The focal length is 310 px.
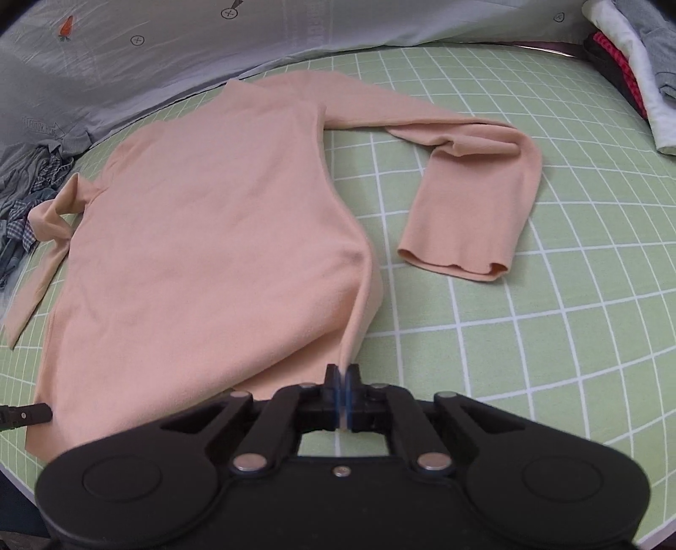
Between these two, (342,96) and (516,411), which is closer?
(516,411)

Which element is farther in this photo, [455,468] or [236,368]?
[236,368]

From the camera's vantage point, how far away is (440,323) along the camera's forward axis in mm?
186

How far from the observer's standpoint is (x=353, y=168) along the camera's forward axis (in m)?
0.26

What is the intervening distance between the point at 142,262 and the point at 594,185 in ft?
1.42

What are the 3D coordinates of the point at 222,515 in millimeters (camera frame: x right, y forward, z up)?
(-20, 40, -37)

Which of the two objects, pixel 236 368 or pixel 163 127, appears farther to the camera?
pixel 163 127

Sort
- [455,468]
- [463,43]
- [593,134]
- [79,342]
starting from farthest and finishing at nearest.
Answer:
1. [463,43]
2. [593,134]
3. [79,342]
4. [455,468]

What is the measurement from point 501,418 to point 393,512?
0.142 ft

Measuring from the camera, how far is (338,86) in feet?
1.14

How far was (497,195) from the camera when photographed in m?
0.22

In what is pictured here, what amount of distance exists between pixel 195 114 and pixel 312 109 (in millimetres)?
238

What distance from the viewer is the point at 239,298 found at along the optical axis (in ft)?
0.62

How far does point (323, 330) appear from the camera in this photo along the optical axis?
0.531 ft

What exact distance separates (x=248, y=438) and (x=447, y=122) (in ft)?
0.97

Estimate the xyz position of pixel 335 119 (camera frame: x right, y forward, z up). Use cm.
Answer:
(-1.0, 29.4, 18.1)

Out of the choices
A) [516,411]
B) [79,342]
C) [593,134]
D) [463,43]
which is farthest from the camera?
[463,43]

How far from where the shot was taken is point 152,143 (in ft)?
1.27

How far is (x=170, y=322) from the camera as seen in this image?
7.94 inches

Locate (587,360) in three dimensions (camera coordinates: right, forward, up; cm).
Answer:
(15.5, 15.4, -4.4)

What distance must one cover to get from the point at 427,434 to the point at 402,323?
5.01 inches

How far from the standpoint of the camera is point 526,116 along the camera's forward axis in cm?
27.0

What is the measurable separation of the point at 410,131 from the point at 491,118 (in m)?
0.10
